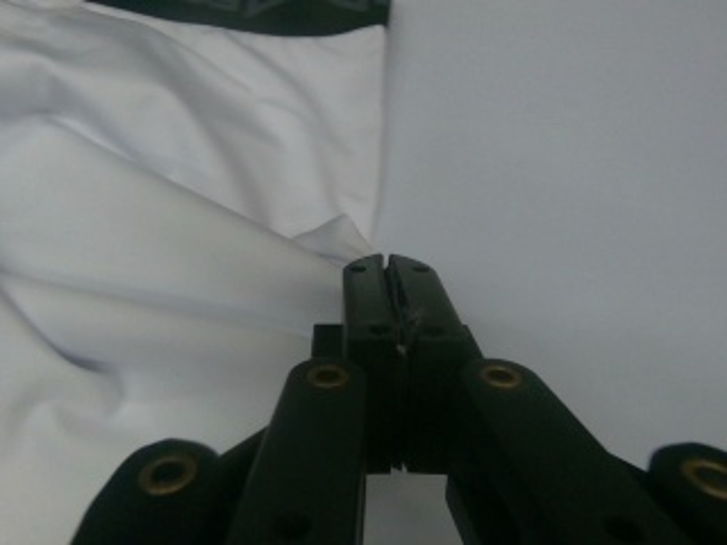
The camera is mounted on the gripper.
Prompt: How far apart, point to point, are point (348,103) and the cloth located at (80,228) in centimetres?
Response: 10.5 cm.

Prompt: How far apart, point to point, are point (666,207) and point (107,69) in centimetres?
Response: 21.0 cm.

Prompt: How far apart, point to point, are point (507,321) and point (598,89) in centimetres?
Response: 12.5 cm.

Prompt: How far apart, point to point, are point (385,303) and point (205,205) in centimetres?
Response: 8.7 cm.

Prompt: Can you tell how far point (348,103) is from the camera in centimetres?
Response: 18.9 cm.

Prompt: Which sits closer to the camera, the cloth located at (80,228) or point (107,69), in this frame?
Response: The cloth located at (80,228).

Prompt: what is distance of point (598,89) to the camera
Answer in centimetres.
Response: 21.7 cm.

